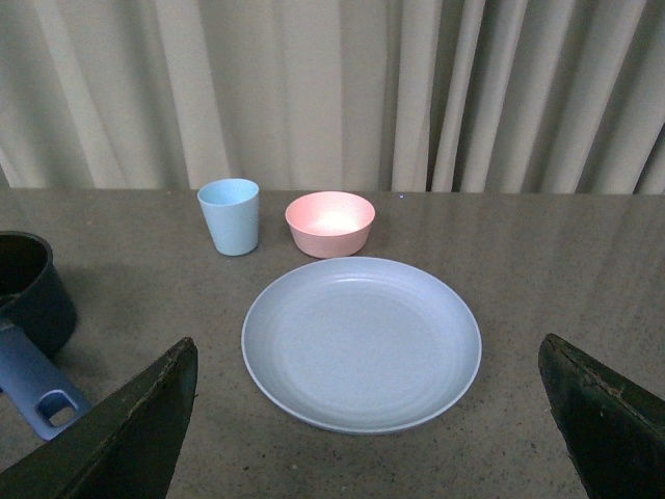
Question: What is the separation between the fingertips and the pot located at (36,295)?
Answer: 40.3 cm

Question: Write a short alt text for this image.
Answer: Plate, cup, bowl and dark pot on a grey-brown surface, seen between two gripper fingers.

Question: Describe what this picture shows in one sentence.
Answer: A pale round plate, a light blue cup, a pink bowl and a partly visible dark pot with a blue handle sit on a grey-brown surface in front of a light curtain, with dark gripper fingers at the lower edges.

